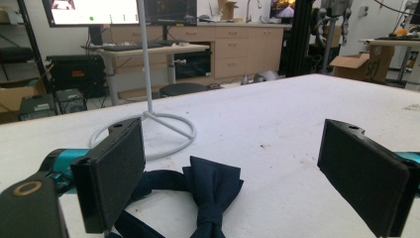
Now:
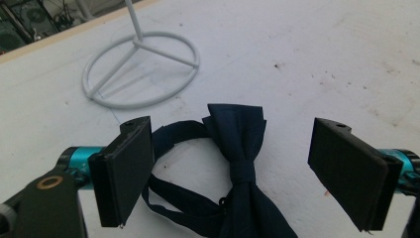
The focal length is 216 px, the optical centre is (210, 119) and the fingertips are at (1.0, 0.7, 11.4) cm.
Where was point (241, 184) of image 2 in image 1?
[204, 224]
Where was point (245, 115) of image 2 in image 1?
[222, 171]
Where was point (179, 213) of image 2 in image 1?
out of view
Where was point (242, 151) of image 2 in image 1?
[212, 195]
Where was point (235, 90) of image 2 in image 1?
[221, 159]
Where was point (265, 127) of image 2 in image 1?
[242, 186]
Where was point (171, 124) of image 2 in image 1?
[154, 171]
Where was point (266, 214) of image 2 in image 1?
out of view
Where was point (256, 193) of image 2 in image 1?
[218, 237]
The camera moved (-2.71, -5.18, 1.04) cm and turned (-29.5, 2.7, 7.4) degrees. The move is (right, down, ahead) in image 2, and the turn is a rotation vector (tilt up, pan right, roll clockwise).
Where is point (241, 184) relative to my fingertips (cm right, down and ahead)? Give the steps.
Match in image 1: (204, 224)
Lens distortion: small
Corrected for the turn = (204, 224) rotated by (29.5, -2.7, -7.4) degrees = (200, 106)
Parallax in y = 106 − 184 = -78 px
Pixels from centre = 106 − 119 = -13 px
Depth = (focal length × move down − pixels from centre × move ahead) / parallax = (216 × (-5.18) − (-13) × 1.04) / (-78) = (-1118.88 − (-13.52)) / (-78) = -1105.36 / (-78) = 14.2 cm
Right of the camera = (x − centre x) × depth / focal length = (241 − 210) × 14.2 / 216 = 2.0 cm
Down from the camera = (y − centre y) × depth / focal length = (184 − 119) × 14.2 / 216 = 4.3 cm
Offset = (right, down, depth) − fingertips = (2.0, 4.3, 14.2) − (1.0, 0.7, 11.4) = (1.0, 3.6, 2.8) cm
Is that point where the fingertips would close? no
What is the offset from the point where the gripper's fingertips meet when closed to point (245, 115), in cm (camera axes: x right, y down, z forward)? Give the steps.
Match in image 1: (222, 171)
Lens distortion: small
Corrected for the turn = (222, 171) rotated by (29.5, -2.7, -7.4) degrees = (211, 56)
Parallax in y = 56 − 115 = -59 px
Pixels from centre = 56 − 119 = -63 px
Depth = (focal length × move down − pixels from centre × move ahead) / parallax = (216 × (-5.18) − (-63) × 1.04) / (-59) = (-1118.88 − (-65.52)) / (-59) = -1053.36 / (-59) = 17.9 cm
Right of the camera = (x − centre x) × depth / focal length = (245 − 210) × 17.9 / 216 = 2.9 cm
Down from the camera = (y − centre y) × depth / focal length = (115 − 119) × 17.9 / 216 = -0.3 cm
Offset = (right, down, depth) − fingertips = (2.9, -0.3, 17.9) − (1.0, 0.7, 11.4) = (1.9, -1.0, 6.5) cm
Is that point where the fingertips would close? no
